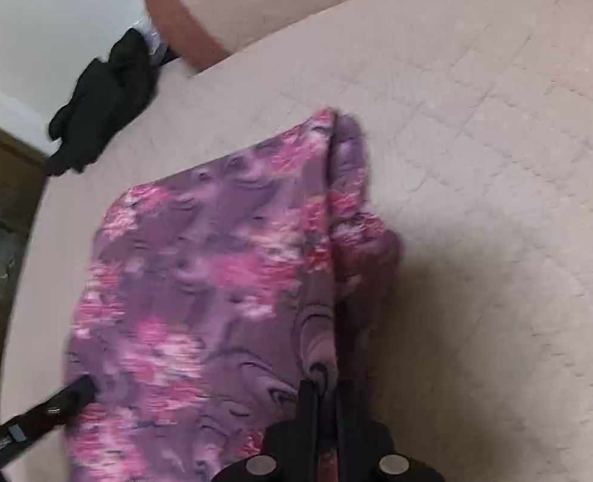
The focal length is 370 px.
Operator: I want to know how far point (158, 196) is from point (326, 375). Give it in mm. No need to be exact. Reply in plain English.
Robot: 172 mm or so.
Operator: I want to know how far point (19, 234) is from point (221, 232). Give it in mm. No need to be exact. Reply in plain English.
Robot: 1176 mm or so.
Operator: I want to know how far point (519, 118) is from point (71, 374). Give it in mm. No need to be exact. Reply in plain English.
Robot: 316 mm or so.
